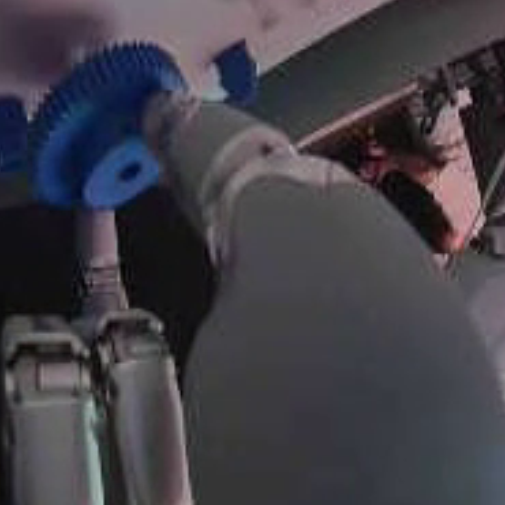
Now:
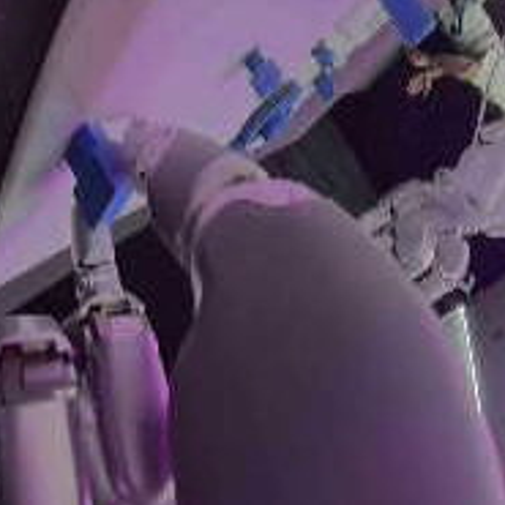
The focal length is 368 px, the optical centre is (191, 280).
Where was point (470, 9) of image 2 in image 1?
[447, 112]
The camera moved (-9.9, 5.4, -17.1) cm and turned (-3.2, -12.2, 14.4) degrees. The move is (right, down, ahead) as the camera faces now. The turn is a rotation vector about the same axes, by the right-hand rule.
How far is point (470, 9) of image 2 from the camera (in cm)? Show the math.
In image 1: (447, 112)
Lens distortion: too large to triangulate
Depth ≈ 104.3 cm
